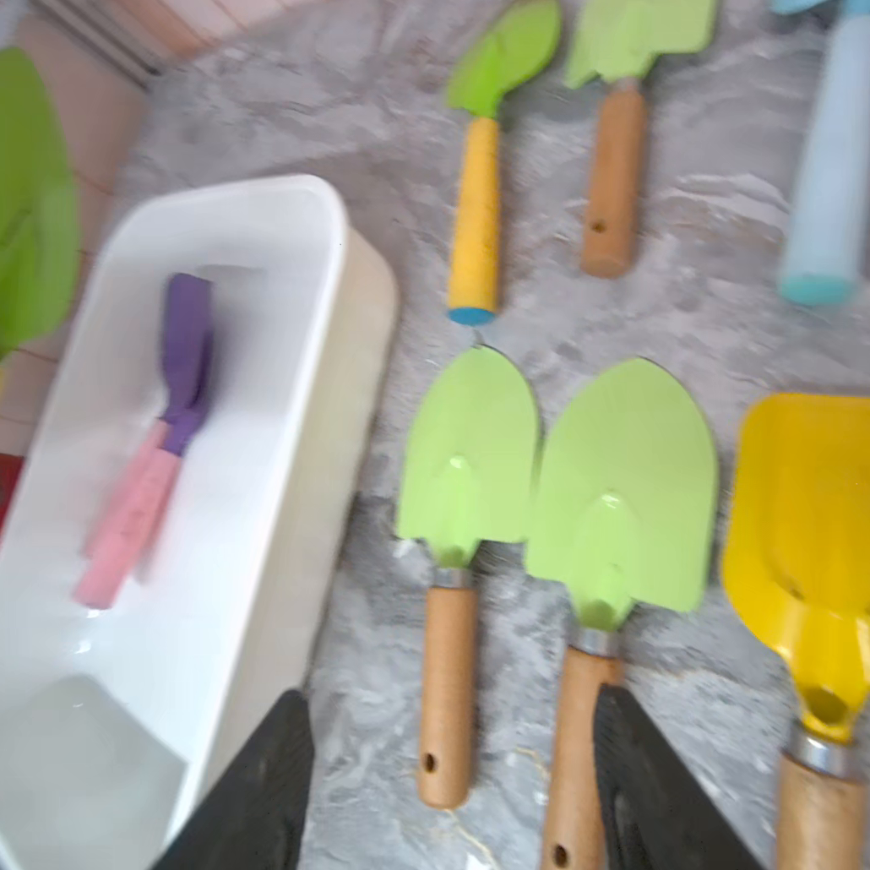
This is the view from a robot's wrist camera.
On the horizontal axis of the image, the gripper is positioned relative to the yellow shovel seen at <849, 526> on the left.
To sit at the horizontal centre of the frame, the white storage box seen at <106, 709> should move right.
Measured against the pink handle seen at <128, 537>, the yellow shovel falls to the right in the image.
